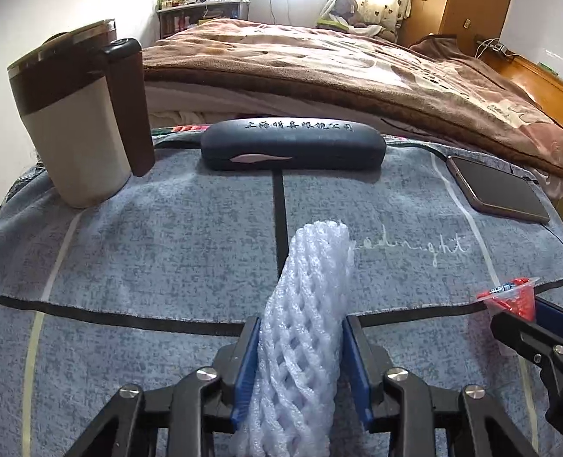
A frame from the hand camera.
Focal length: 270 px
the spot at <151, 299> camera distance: 5in.
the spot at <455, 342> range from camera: 5in.
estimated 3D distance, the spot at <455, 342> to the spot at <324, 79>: 20in.
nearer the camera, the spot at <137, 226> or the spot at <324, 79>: The spot at <137, 226>.
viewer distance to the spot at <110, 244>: 6in.
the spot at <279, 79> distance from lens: 18in.
